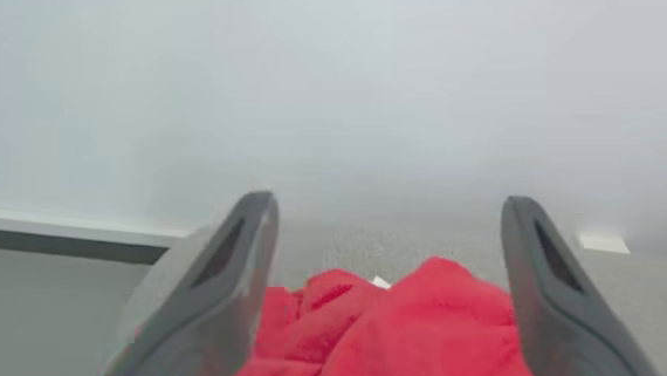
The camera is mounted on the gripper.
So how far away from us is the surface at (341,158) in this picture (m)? I'd say 0.596 m.
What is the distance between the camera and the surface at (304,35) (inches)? It's roughly 19.8 in from the lens.
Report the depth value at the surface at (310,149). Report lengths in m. The camera is 0.590 m from the surface at (310,149).
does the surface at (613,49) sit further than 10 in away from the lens Yes.
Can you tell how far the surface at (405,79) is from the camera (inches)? 20.7 in from the camera.
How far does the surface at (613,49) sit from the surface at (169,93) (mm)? It's about 409 mm.
